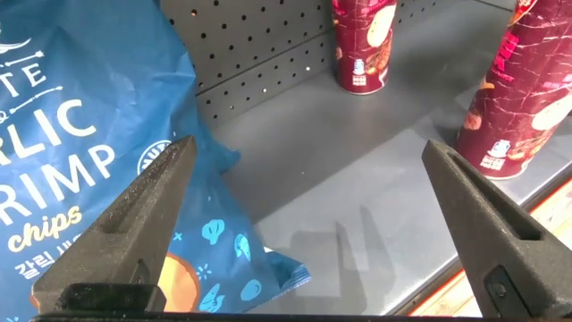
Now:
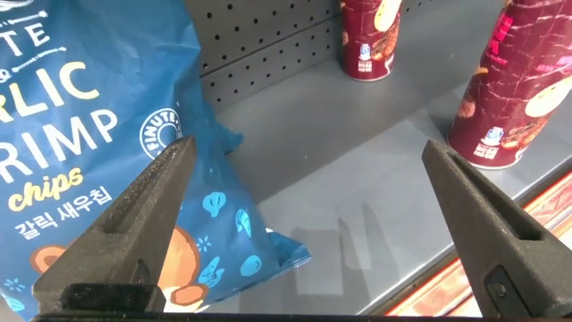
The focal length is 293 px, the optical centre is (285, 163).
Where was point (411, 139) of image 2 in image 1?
[413, 148]
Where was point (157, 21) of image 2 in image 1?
[153, 50]
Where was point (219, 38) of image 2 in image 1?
[214, 57]
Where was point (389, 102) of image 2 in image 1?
[386, 113]
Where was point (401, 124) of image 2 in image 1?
[400, 136]
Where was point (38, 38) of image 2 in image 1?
[35, 79]
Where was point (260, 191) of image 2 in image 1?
[262, 211]
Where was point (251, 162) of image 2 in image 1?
[251, 180]
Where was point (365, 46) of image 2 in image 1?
[359, 61]
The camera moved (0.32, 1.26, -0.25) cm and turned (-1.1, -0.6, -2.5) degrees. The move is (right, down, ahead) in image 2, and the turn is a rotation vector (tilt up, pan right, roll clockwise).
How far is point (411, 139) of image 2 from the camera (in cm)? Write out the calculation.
In image 1: (413, 148)
Lens distortion: small
Without the rotation = (413, 148) rotated by (1.1, 0.6, 2.5) degrees = (417, 148)
Parallax in y = 148 - 139 = 9 px, too small to triangulate
Estimated depth: about 31.9 cm
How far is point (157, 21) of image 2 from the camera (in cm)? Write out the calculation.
In image 1: (153, 50)
Lens distortion: small
Without the rotation = (153, 50) rotated by (1.1, 0.6, 2.5) degrees = (161, 38)
Parallax in y = 38 - 21 = 17 px
Pixels from centre = 38 - 163 = -125 px
Depth = (focal length * move down - pixels from centre * move ahead) / parallax = (293 * 1.26 - (-125) * (-0.25)) / 17 = (369.18 - 31.25) / 17 = 337.93 / 17 = 19.9 cm
